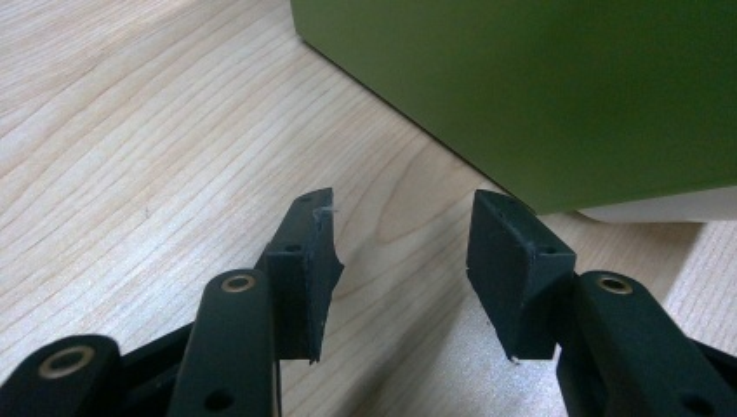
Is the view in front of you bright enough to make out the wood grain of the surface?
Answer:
Yes, the lighting is bright enough for the wood grain to show clearly.
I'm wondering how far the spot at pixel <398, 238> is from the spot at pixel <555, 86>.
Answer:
Going straight from the spot at pixel <555, 86> to the spot at pixel <398, 238> covers 2.6 in.
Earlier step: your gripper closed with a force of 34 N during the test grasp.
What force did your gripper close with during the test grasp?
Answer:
34 N
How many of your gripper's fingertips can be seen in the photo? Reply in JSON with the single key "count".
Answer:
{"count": 2}
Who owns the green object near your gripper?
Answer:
Can't tell from the photo.
